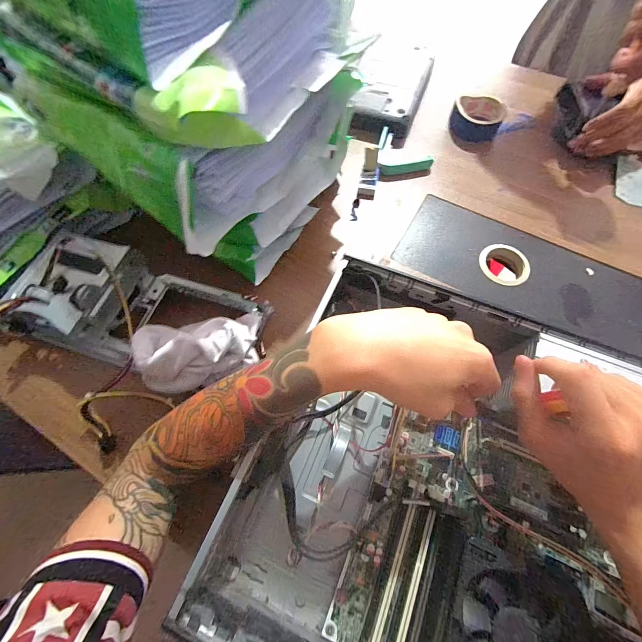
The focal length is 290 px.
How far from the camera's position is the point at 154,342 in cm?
30.5

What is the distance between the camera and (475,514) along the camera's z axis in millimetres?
296

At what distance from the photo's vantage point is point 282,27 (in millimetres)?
281

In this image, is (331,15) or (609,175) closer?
(331,15)

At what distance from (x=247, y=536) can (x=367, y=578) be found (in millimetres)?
125

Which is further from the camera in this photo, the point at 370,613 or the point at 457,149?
the point at 457,149

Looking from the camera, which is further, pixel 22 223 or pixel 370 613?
pixel 22 223

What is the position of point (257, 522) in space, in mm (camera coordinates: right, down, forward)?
(-67, 214, 310)

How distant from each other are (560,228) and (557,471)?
398 millimetres

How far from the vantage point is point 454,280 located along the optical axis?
1.384 feet

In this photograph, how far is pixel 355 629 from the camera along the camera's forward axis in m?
0.268

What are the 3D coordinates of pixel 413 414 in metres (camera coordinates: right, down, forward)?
(0.106, 0.108, 0.335)

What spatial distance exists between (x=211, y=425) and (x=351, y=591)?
0.218 meters

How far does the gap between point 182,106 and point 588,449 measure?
0.355 m

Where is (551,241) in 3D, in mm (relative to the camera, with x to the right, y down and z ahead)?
(352, -121, 445)

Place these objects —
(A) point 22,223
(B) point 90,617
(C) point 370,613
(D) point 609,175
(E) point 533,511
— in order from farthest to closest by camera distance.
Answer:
(D) point 609,175
(A) point 22,223
(E) point 533,511
(C) point 370,613
(B) point 90,617

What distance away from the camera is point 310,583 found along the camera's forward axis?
0.949ft

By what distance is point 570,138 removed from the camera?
0.497m

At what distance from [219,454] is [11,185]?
0.403 meters

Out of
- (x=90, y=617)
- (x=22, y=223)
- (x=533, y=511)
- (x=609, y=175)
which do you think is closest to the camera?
(x=90, y=617)

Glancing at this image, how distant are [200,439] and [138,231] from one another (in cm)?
28.2

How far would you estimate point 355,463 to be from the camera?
327 millimetres

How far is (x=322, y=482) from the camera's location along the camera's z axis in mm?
317
